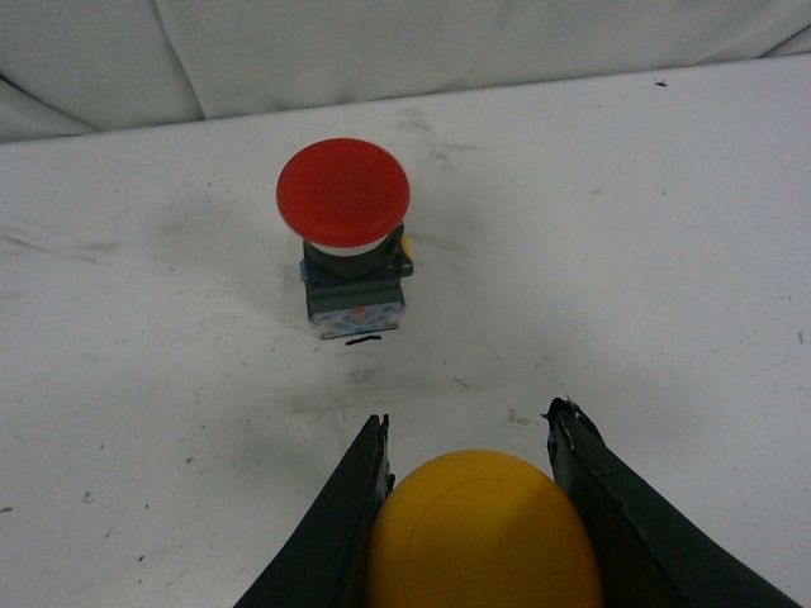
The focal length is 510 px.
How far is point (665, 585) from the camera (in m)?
0.060
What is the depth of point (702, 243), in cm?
23.5
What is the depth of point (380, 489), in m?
0.084
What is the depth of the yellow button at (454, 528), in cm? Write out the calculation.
Physical span ≈ 3.2 cm
Endpoints: (374, 528), (583, 528)
Apparent span = 583 - 374 = 209 px
Distance = focal length * physical span / apparent span = 510 * 3.2 / 209 = 7.8 cm
